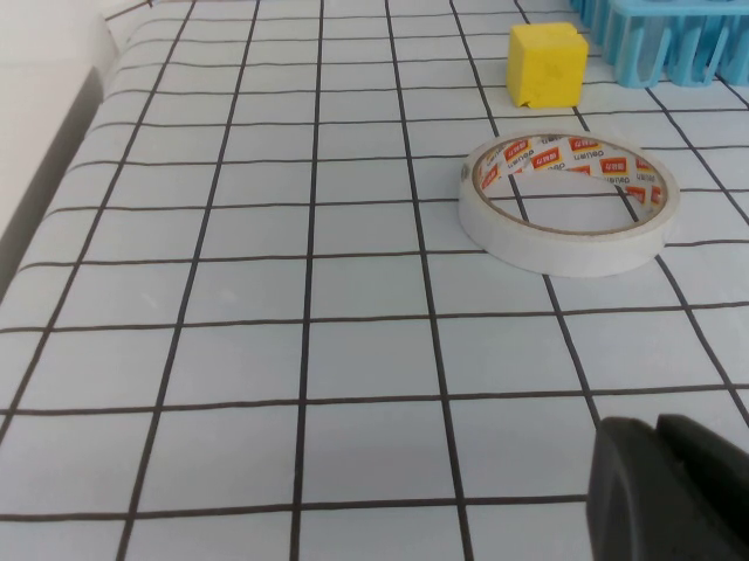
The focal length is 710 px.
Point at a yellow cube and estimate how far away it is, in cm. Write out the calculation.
Position in the image: (547, 64)
Endpoints: (547, 23), (547, 108)
Size in the image = 108 − 23 = 85 px
Real size ≈ 4.9 cm
Distance from the camera = focal length × real size / size in the image = 710 × 4.9 / 85 = 40.9 cm
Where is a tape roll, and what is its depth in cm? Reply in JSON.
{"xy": [567, 201], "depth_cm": 34.6}
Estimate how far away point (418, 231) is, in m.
0.328
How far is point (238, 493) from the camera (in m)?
0.221
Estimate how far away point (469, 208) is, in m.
0.319
